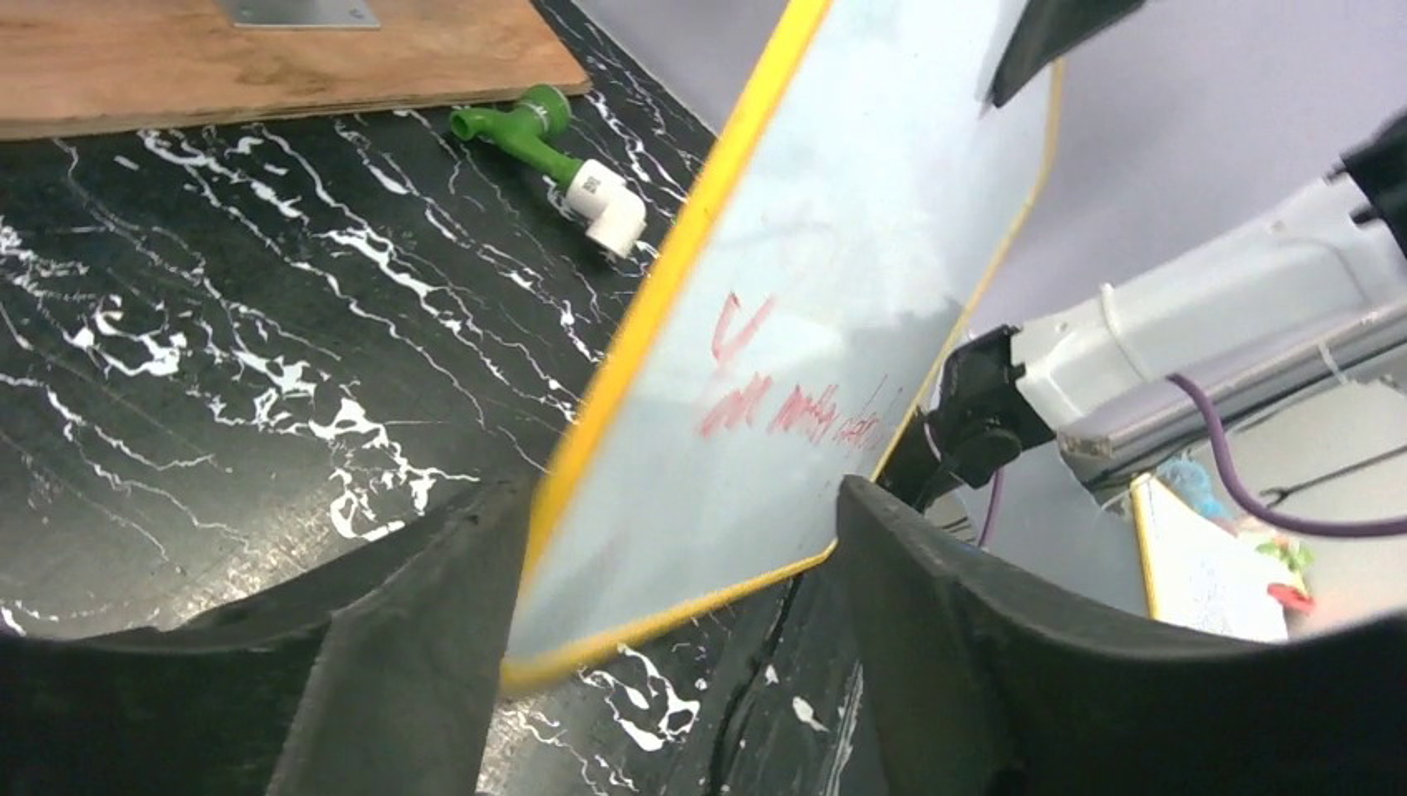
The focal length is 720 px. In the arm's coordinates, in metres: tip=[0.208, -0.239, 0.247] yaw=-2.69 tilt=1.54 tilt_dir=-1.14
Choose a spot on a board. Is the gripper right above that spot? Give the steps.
Board: at (115, 65)
Where the gripper would land: (377, 721)
Error right in the picture: about -0.215 m
Error up in the picture: about 0.289 m
Picture right, in the arm's axes = (cos(yaw), sin(yaw)) = (cos(-2.69), sin(-2.69)) = (-0.900, -0.436)
Picture up, in the arm's axes = (-sin(yaw), cos(yaw)) = (0.436, -0.900)
Move = error right * picture right + error up * picture up = -0.215 * (-0.900, -0.436) + 0.289 * (0.436, -0.900) = (0.320, -0.166) m
New position = tip + move = (0.208, -0.239) + (0.320, -0.166) = (0.528, -0.405) m
Distance to move = sqrt(0.320^2 + (-0.166)^2) = 0.360 m
Lined up (within 0.02 m)? 0.360 >= 0.02, so no
